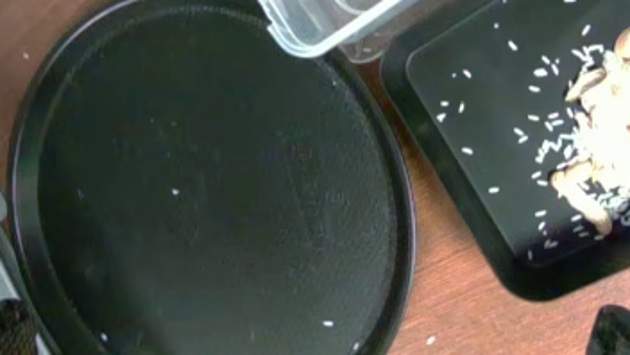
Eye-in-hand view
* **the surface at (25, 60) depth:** 20.2 inches
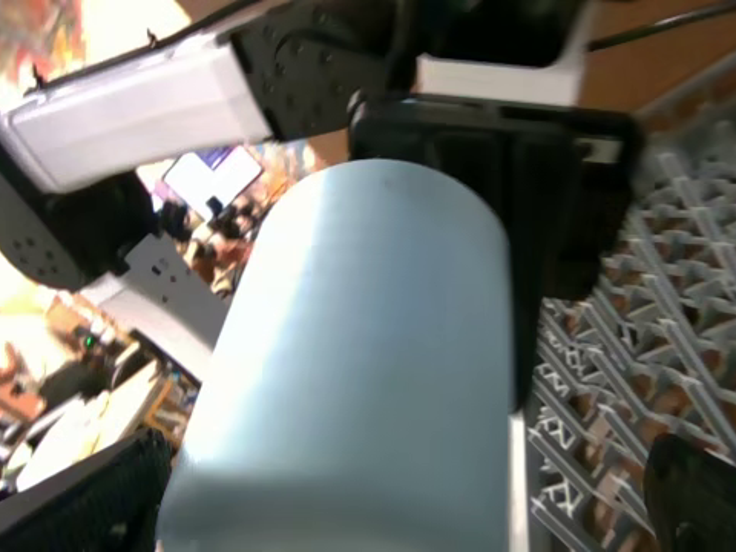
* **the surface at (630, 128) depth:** 6.2 inches
